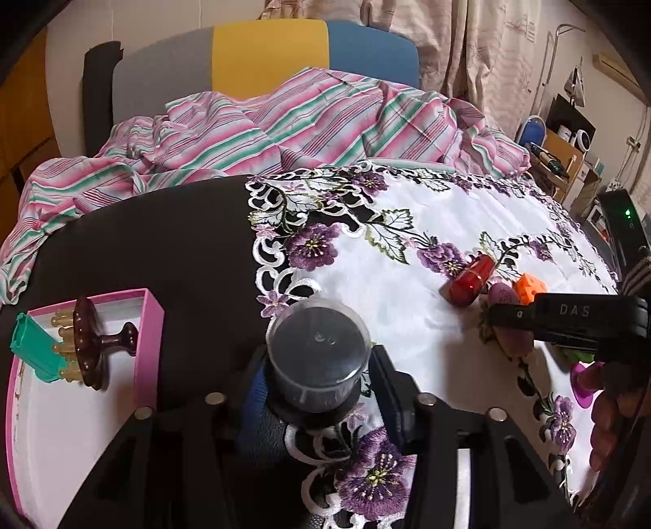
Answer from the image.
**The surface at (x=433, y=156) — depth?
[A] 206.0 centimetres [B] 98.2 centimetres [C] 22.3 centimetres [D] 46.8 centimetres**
[D]

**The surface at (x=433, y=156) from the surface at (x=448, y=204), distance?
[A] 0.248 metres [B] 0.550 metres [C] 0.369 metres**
[A]

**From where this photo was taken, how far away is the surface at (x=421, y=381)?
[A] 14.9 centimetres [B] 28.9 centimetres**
[A]

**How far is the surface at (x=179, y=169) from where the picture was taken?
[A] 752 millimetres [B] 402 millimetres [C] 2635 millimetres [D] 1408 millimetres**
[B]

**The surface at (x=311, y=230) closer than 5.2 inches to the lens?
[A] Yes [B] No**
[B]

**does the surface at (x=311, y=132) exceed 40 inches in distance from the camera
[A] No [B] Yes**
[A]

